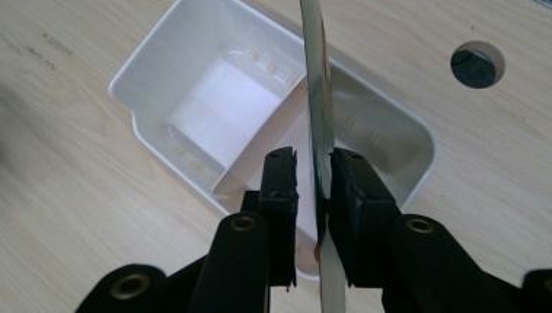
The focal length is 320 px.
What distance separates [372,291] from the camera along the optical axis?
28.9 centimetres

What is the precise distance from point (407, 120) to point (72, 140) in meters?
0.352

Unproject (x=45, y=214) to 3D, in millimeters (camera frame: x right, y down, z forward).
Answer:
(-253, 64, 352)

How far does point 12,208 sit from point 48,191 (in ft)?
0.156

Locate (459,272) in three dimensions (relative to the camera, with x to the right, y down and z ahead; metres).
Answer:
(0.032, 0.020, 0.055)

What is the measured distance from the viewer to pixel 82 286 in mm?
333

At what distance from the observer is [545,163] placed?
284mm

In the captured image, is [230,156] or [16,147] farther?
[16,147]

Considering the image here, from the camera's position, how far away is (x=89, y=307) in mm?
52

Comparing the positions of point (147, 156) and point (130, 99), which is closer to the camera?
point (130, 99)

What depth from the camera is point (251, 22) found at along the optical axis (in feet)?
0.871

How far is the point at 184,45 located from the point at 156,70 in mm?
34

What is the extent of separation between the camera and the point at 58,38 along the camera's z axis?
15.11 inches

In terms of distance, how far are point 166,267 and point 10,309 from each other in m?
0.179

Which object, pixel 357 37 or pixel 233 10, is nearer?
pixel 233 10

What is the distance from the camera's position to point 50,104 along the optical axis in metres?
0.372

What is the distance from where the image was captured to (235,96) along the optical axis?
1.093 feet

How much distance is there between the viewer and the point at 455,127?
0.301 metres

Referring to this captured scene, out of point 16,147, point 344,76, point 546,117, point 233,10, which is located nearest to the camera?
point 344,76

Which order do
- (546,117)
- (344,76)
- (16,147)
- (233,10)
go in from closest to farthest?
(344,76)
(233,10)
(546,117)
(16,147)

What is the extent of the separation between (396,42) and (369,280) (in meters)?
0.303

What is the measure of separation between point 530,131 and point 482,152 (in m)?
0.048

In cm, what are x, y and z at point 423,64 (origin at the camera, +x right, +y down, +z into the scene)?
(14.8, -9.3, 31.4)
